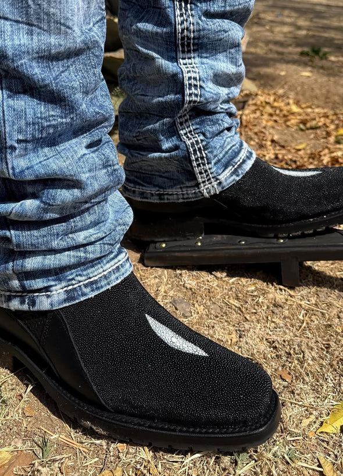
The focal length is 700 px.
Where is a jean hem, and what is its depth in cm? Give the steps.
Position in the image: (199, 190)
Opposite edges: (125, 196), (252, 164)
Size in the image = √((252 − 125)² + (196 − 164)²) = 131 px
Actual size ≈ 15.0 cm
Distance = focal length × actual size ÷ size in the image = 700 × 15.0 ÷ 131 = 80.2 cm
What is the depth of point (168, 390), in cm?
61.1
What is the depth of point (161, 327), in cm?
64.0
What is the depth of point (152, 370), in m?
0.619
